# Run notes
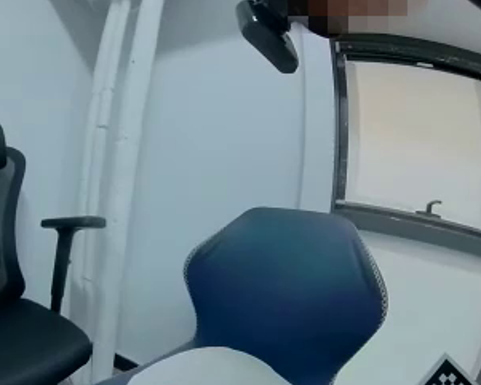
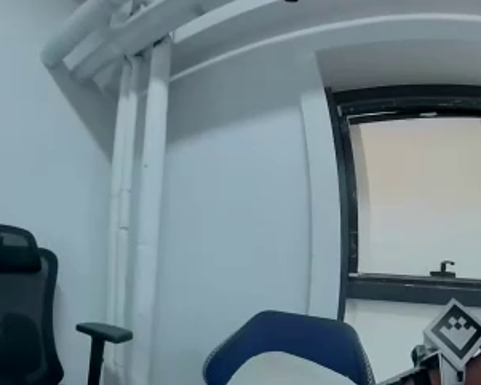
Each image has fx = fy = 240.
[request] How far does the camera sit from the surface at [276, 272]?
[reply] Looks like 33.0 in.
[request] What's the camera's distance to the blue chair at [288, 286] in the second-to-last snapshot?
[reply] It's about 21.0 in away.
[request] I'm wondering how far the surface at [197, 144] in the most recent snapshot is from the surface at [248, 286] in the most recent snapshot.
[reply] I get 25.7 in.
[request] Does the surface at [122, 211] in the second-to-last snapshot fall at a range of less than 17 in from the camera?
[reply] no
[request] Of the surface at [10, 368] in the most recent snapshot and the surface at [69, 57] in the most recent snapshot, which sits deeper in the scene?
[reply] the surface at [69, 57] in the most recent snapshot
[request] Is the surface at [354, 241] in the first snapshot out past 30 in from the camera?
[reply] no
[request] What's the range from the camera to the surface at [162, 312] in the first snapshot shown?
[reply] About 32.5 in.
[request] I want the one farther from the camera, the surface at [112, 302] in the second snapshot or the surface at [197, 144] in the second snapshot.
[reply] I think the surface at [197, 144] in the second snapshot.
